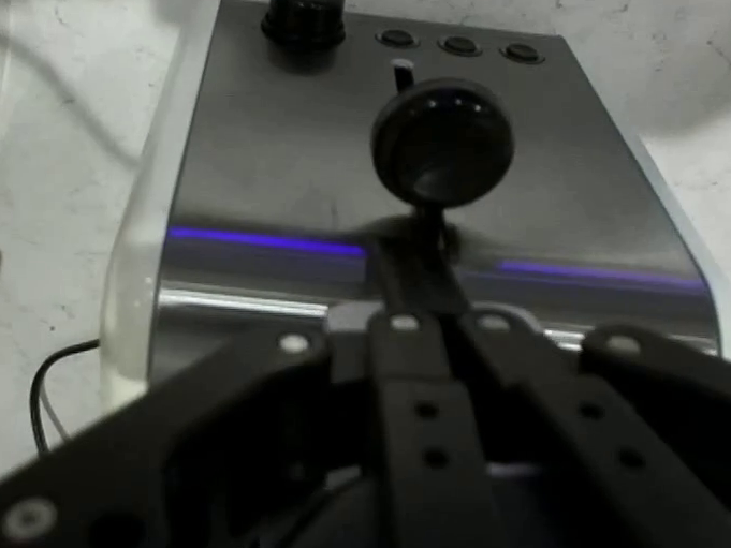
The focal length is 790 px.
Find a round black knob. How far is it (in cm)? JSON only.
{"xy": [301, 24], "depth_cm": 26.2}
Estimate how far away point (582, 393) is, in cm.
10.1
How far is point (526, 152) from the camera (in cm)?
22.9
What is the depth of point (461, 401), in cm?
9.9
